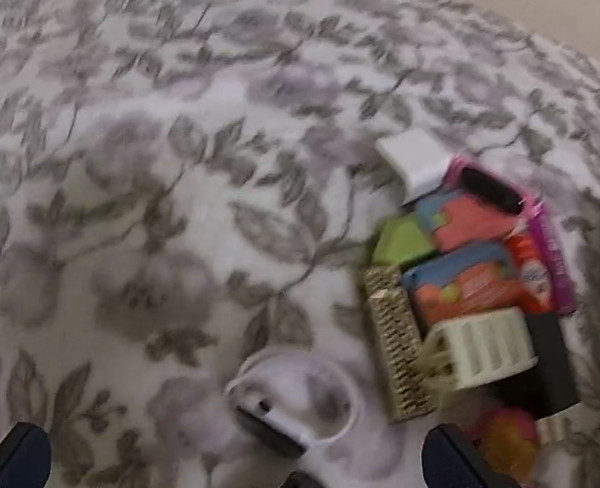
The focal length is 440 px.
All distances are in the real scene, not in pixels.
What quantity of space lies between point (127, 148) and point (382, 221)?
0.191m

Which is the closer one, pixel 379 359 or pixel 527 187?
pixel 379 359

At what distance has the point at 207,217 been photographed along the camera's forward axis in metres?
0.276

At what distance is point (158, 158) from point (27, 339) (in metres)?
0.155

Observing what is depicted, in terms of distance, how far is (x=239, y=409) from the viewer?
211mm

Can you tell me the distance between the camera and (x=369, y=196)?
0.976 feet

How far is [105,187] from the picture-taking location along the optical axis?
284mm

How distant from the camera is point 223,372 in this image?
0.733 ft

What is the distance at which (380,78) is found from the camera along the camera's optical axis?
37.3 cm

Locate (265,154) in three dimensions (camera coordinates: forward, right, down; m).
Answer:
(0.309, -0.024, -0.064)

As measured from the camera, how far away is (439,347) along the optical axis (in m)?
0.208

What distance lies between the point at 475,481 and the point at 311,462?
0.460 ft

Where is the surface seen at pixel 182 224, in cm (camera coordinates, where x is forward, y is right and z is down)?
(27.1, -7.4, -1.3)

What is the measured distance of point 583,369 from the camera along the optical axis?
0.803 feet

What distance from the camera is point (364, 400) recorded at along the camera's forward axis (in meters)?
0.223

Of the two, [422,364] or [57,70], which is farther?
[57,70]

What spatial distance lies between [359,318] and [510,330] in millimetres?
87

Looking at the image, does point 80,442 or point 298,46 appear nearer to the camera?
point 80,442

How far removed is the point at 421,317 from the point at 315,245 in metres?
0.078

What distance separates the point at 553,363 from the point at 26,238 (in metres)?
0.337

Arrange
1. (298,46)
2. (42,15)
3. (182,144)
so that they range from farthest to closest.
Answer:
(42,15) > (298,46) > (182,144)

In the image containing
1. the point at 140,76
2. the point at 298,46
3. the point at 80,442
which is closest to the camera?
the point at 80,442

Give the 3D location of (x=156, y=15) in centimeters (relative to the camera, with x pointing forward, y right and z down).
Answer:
(42.1, -14.7, -25.9)
